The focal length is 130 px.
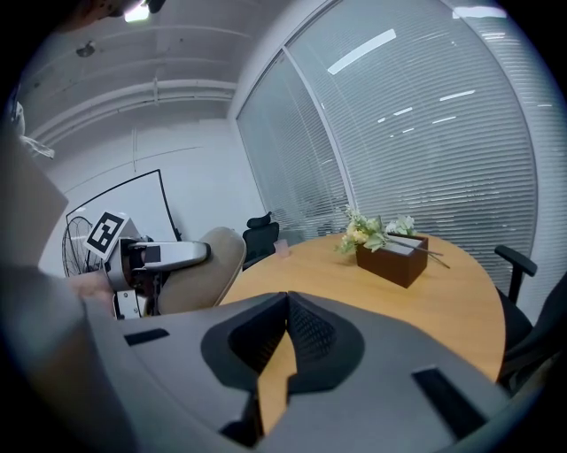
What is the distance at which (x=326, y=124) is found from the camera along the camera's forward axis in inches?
27.80

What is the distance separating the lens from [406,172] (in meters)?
0.505

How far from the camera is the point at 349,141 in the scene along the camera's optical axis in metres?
0.668

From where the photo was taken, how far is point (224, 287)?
0.505ft

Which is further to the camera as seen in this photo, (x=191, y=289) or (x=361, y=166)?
(x=361, y=166)

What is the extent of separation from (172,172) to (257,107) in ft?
3.916

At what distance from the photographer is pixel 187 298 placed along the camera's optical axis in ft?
0.414

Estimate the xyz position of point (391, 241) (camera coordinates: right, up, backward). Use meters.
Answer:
(0.300, -0.045, -0.323)

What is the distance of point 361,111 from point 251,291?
41.45 inches

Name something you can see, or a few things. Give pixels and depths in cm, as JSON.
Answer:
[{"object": "case", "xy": [388, 264], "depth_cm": 30.3}]

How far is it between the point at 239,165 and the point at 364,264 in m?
1.714

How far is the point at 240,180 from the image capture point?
5.169 ft

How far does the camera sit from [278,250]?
29.34 inches

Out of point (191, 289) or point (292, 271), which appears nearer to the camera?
point (191, 289)

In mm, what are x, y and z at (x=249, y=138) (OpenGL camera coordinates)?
(-429, 1038, -1381)

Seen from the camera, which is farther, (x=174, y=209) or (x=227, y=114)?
(x=227, y=114)

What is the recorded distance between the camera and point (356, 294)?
1.041 ft

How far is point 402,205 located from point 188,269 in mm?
874
